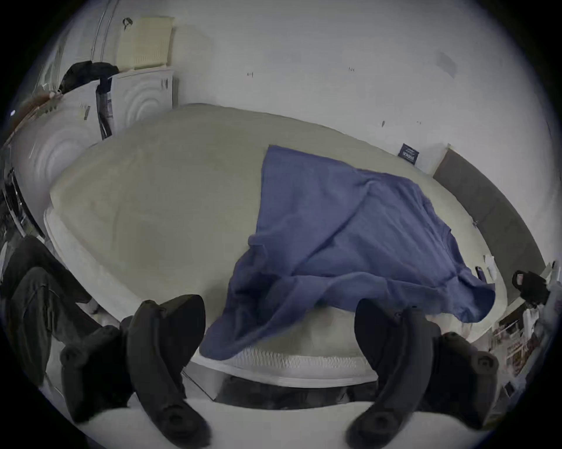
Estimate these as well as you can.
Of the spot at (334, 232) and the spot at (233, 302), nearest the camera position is the spot at (233, 302).
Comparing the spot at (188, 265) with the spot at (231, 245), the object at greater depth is the spot at (231, 245).
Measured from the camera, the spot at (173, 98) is 926 mm away.
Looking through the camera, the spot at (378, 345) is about 59 mm away.
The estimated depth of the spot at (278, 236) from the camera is 226 mm.
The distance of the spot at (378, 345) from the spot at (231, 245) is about 193 mm.
